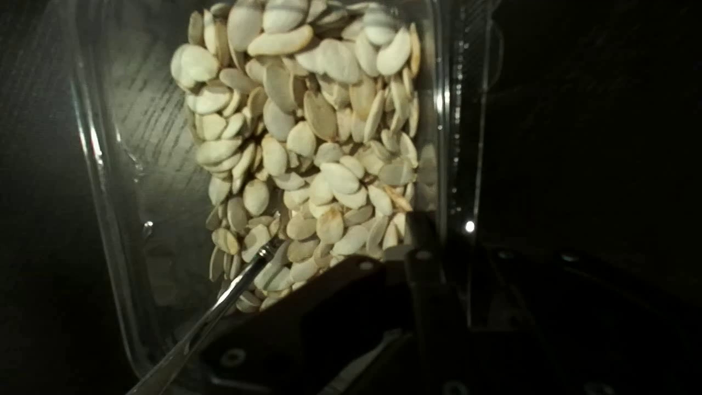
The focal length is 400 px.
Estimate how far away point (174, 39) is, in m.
0.217
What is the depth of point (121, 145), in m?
0.242
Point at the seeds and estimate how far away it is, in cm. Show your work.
Location: (339, 178)
Edge pixels: (328, 163), (352, 193)
Span in the image = sqrt((352 - 328)^2 + (193 - 163)^2) = 38 px
Physical span ≈ 1.9 cm
Depth = focal length * physical span / span in the image = 400 * 1.9 / 38 = 20.0 cm
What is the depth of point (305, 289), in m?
0.110
